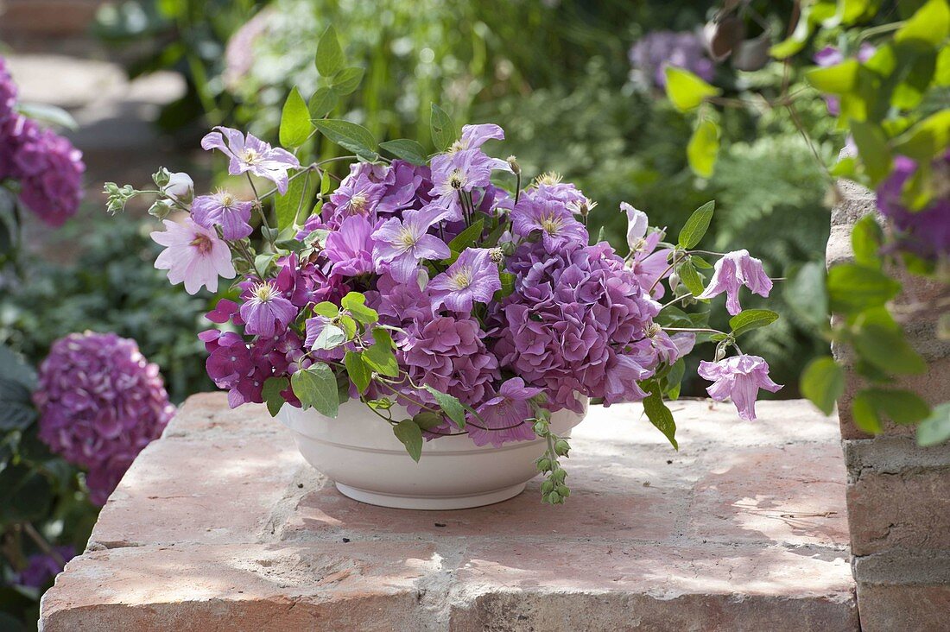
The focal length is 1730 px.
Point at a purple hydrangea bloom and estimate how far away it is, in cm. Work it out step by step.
Pixel: (100, 406)
Edge pixels: (91, 331), (104, 502)
Size in pixels = √((104 - 91)² + (502 - 331)²) = 171 px
True size ≈ 17.6 cm
Depth = focal length · true size / size in pixels = 1730 · 17.6 / 171 = 178.1 cm
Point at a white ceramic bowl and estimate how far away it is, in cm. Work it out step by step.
Pixel: (402, 477)
Edge pixels: (297, 445), (534, 473)
Size in pixels = √((534 - 297)² + (473 - 445)²) = 239 px
True size ≈ 17.7 cm
Depth = focal length · true size / size in pixels = 1730 · 17.7 / 239 = 128.1 cm
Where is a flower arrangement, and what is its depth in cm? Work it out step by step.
Pixel: (443, 287)
Edge pixels: (110, 206), (780, 387)
Size in pixels = √((780 - 110)² + (387 - 206)²) = 694 px
True size ≈ 49.1 cm
Depth = focal length · true size / size in pixels = 1730 · 49.1 / 694 = 122.4 cm
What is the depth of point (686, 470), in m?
1.41
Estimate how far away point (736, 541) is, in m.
1.26
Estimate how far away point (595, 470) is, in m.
1.42
